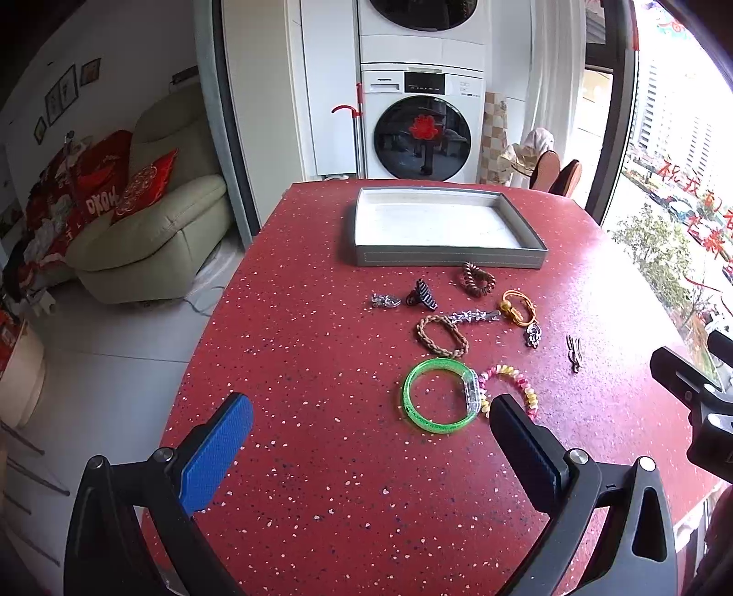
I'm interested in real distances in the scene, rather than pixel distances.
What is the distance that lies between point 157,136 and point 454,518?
1.864m

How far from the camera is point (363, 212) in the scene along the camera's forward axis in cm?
49.6

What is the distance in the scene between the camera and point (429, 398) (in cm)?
25.3

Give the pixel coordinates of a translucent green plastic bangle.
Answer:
[437, 396]

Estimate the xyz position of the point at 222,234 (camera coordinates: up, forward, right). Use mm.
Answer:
(376, 1184, -702)

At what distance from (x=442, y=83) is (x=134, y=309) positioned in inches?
75.87

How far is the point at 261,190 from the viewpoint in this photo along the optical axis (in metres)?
1.118

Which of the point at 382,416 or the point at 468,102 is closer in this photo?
the point at 382,416

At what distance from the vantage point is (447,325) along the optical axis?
12.09 inches

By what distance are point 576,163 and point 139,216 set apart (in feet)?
5.815

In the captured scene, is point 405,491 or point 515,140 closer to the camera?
point 405,491

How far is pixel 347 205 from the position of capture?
528mm

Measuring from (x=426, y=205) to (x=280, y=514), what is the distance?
1.736 feet

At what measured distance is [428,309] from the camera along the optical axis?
0.330 meters

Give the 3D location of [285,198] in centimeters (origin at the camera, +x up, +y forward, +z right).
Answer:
(25.5, 57.4, -18.7)

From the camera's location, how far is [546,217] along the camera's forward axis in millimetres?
500

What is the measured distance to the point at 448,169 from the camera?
4.256 ft

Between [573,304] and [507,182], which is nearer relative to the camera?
[573,304]
